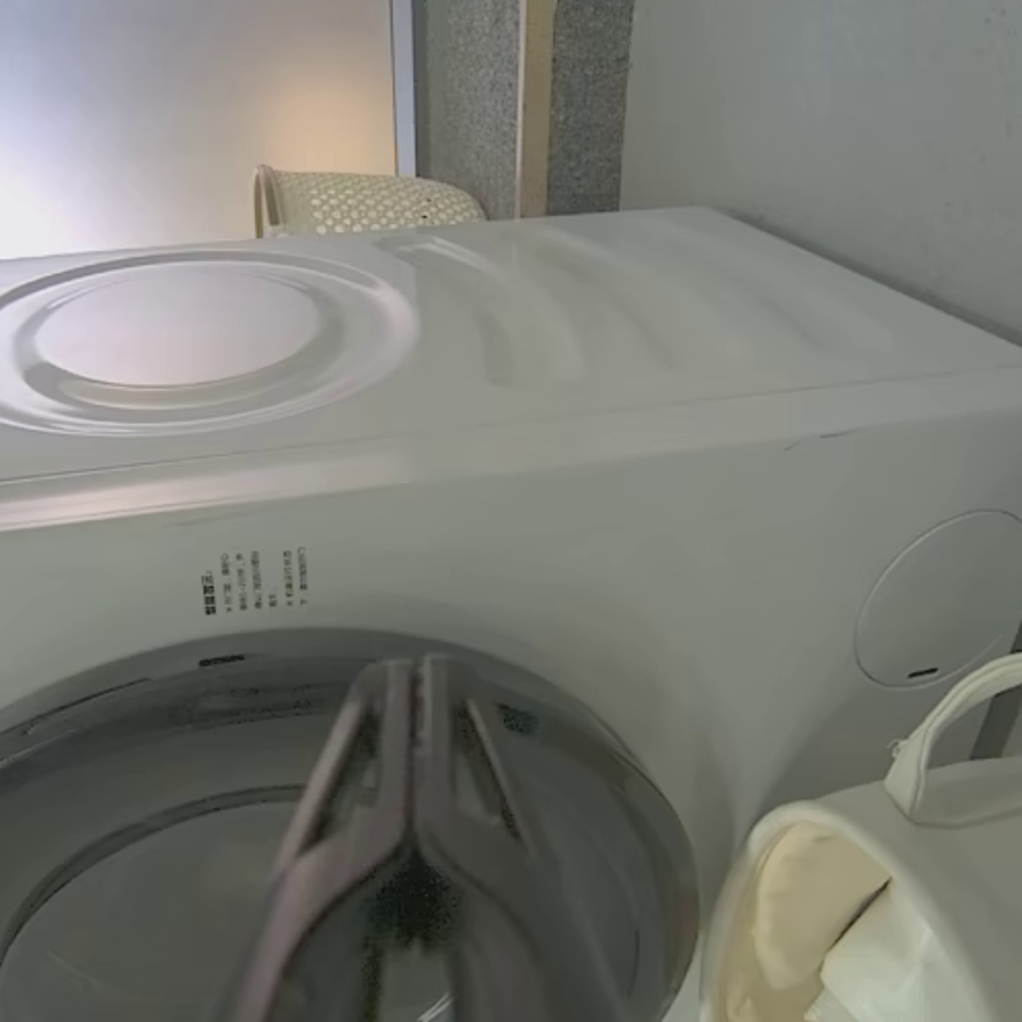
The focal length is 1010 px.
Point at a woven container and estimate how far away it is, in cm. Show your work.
Location: (356, 198)
Edges: (253, 200), (476, 200)
Span in pixels = 476 - 253 = 223 px
Actual span ≈ 24.9 cm
Depth = focal length × actual span / span in pixels = 1010 × 24.9 / 223 = 112.8 cm
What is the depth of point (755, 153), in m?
0.83
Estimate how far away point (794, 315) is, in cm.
61.0
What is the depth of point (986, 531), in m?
0.52
